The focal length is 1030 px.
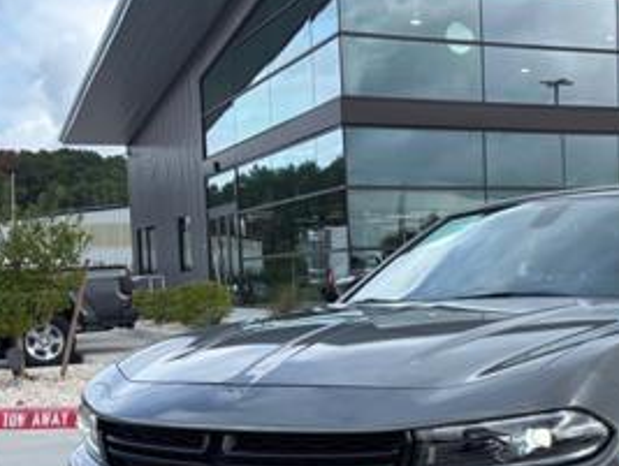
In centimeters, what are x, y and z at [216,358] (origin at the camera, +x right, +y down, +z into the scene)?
(-27, 38, 313)

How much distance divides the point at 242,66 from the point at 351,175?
30.1ft

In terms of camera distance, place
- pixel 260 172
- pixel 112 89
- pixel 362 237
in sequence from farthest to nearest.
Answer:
pixel 112 89 > pixel 260 172 > pixel 362 237

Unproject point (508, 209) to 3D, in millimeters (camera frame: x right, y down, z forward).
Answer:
(863, -105, 4422)

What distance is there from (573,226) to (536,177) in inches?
594

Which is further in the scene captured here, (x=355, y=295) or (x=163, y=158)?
(x=163, y=158)

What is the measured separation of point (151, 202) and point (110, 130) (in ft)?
26.7

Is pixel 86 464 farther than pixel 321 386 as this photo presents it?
Yes

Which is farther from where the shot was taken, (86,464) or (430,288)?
(430,288)

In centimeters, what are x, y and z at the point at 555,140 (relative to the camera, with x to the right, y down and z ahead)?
(453, -173, 1881)

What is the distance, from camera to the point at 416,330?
308cm

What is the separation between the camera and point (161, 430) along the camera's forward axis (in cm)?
277

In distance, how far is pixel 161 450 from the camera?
278cm

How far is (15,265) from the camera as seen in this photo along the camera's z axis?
9919mm

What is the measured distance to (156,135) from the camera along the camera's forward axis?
4216 cm

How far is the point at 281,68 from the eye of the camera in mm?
22081

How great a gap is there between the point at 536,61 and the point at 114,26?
50.4 ft

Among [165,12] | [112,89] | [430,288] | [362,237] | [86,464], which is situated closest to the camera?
[86,464]

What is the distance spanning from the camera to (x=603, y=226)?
386cm

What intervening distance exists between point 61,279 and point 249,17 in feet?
51.5

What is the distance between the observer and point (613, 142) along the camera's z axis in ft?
62.9

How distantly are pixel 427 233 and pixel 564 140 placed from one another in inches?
584

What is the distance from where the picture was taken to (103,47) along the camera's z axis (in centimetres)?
3317
